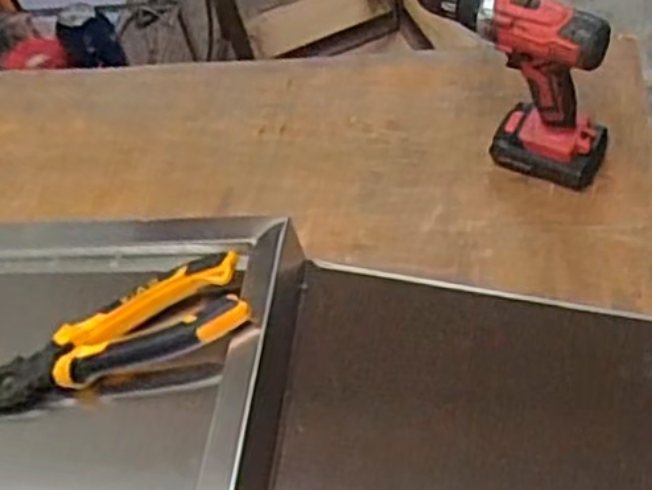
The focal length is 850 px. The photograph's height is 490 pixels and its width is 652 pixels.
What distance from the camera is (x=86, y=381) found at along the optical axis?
51.4 centimetres

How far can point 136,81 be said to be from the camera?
3.540 ft

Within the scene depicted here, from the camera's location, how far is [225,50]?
228.8 cm

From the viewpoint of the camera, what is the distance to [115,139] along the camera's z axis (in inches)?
41.02

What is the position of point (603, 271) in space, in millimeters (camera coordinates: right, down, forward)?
(265, 26, 784)

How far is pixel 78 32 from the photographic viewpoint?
5.067 ft

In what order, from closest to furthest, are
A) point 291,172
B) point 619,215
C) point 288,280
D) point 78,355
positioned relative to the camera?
point 78,355
point 288,280
point 619,215
point 291,172

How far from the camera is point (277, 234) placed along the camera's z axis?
53.9 cm

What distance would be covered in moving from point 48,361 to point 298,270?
0.501 feet

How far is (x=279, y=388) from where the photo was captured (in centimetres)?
57.1

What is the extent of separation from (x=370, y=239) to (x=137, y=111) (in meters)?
0.363

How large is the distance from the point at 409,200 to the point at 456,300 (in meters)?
0.307

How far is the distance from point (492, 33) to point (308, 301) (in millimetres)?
319

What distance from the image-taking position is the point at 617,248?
793mm

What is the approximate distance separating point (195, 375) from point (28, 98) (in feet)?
2.254

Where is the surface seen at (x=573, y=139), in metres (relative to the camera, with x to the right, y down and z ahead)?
(0.244, -0.104, 0.808)

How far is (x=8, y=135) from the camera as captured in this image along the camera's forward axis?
1079 millimetres

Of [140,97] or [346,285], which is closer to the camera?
[346,285]

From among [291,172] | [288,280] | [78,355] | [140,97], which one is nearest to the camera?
[78,355]

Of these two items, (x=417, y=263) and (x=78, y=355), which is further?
(x=417, y=263)

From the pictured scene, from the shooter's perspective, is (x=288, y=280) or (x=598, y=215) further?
(x=598, y=215)

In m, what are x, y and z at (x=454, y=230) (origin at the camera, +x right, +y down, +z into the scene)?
(0.130, -0.015, 0.847)

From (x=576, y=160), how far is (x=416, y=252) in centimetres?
18.4
